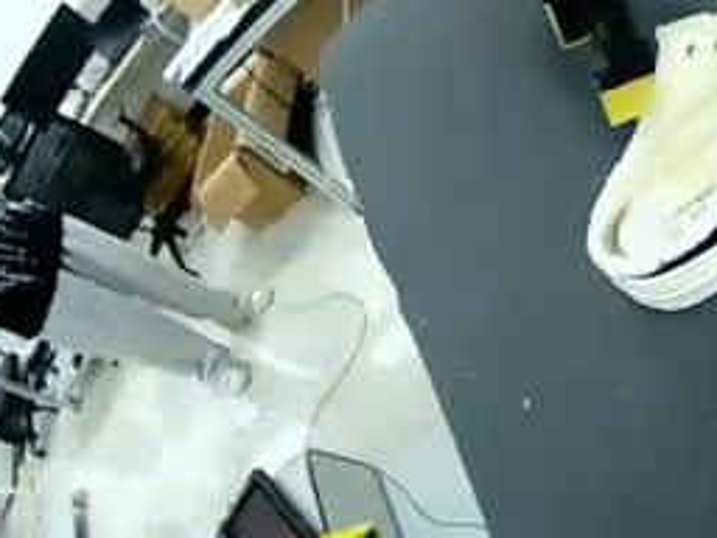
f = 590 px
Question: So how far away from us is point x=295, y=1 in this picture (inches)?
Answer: approx. 53.3 inches

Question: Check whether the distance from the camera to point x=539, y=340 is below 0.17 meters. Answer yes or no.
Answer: no

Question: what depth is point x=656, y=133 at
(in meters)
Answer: approx. 0.281 meters

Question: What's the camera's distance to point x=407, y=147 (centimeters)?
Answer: approx. 54.8 centimeters

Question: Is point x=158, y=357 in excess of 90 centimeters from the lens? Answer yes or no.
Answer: yes

